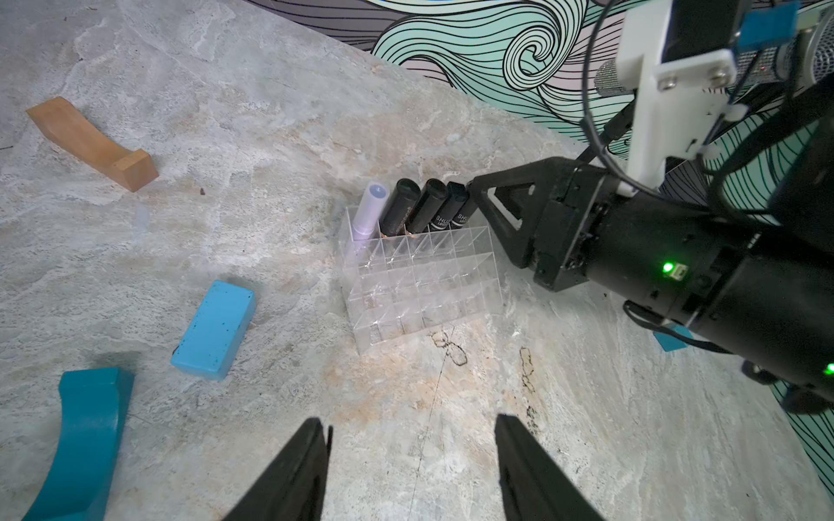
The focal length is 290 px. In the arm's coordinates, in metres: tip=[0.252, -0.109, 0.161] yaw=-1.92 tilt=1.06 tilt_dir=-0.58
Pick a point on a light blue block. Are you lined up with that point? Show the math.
Light blue block: at (206, 350)
Going straight down, the gripper lands at: (333, 446)
Error right in the image ~ -0.092 m
Error up in the image ~ 0.049 m
Image right, in the arm's axes = (cos(yaw), sin(yaw)) = (cos(-1.92), sin(-1.92)) = (-0.342, -0.940)
Image up, in the arm's axes = (-sin(yaw), cos(yaw)) = (0.940, -0.342)
Move = error right * image right + error up * image up = -0.092 * (-0.342, -0.940) + 0.049 * (0.940, -0.342) = (0.078, 0.070) m
Target = tip + move = (0.252, -0.109) + (0.078, 0.070) = (0.330, -0.039) m
Length of the move = sqrt(0.078**2 + 0.070**2) = 0.105 m
Lined up (within 0.02 m)? 0.105 >= 0.02, so no
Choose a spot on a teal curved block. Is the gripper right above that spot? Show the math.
Teal curved block: at (94, 391)
Going straight down, the gripper lands at: (333, 446)
Error right in the image ~ -0.141 m
Error up in the image ~ 0.023 m
Image right, in the arm's axes = (cos(yaw), sin(yaw)) = (cos(-1.92), sin(-1.92)) = (-0.342, -0.940)
Image up, in the arm's axes = (-sin(yaw), cos(yaw)) = (0.940, -0.342)
Move = error right * image right + error up * image up = -0.141 * (-0.342, -0.940) + 0.023 * (0.940, -0.342) = (0.070, 0.125) m
Target = tip + move = (0.252, -0.109) + (0.070, 0.125) = (0.322, 0.016) m
Length of the move = sqrt(0.070**2 + 0.125**2) = 0.143 m
Lined up (within 0.02 m)? 0.143 >= 0.02, so no
